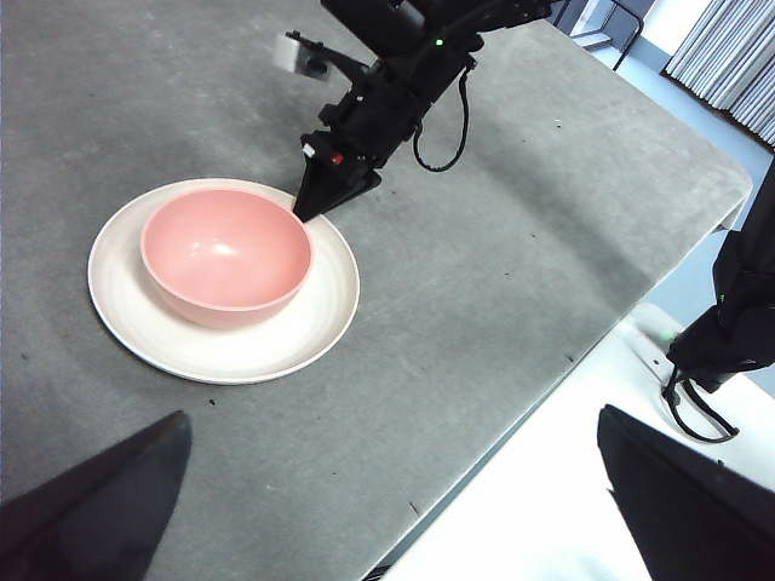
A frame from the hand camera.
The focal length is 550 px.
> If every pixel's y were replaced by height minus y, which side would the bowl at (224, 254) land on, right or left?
Left
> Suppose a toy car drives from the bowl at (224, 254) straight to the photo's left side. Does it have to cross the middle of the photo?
No
